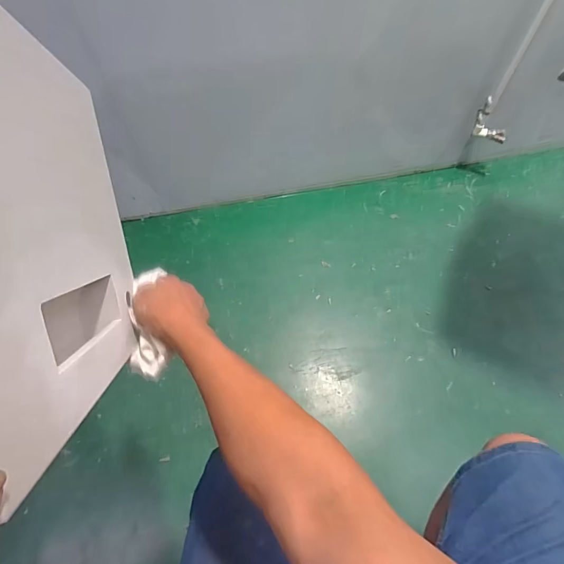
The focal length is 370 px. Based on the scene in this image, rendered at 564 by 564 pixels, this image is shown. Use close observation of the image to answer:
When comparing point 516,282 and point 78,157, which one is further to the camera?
point 516,282

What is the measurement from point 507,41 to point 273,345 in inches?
42.62

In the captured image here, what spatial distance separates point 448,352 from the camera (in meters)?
1.099

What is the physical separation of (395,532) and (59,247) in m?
0.307

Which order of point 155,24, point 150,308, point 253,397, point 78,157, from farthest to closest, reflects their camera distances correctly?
point 155,24 → point 150,308 → point 78,157 → point 253,397

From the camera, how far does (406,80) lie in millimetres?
1210

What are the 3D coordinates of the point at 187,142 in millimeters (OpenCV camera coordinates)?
(-325, -479, 1268)

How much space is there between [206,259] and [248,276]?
0.165m

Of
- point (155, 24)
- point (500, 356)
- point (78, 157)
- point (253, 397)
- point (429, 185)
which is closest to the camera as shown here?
point (253, 397)

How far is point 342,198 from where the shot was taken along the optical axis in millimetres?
1412

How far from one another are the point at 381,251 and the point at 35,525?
122.4 cm

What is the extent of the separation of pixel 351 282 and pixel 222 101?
0.756 m

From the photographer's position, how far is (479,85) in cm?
113.7

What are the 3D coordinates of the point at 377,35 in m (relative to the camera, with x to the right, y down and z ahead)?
(0.300, -0.770, 1.151)

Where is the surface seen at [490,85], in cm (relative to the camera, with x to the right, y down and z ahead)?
(64.4, -60.5, 113.6)

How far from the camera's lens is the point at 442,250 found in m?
1.251

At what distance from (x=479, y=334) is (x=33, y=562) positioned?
1.340 metres

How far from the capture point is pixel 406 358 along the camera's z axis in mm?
1089

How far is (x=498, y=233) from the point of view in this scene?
4.345ft

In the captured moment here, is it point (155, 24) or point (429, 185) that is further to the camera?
point (429, 185)

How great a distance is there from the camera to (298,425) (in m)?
0.284

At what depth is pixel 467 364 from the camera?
3.558 ft

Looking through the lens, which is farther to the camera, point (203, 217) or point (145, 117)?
point (203, 217)
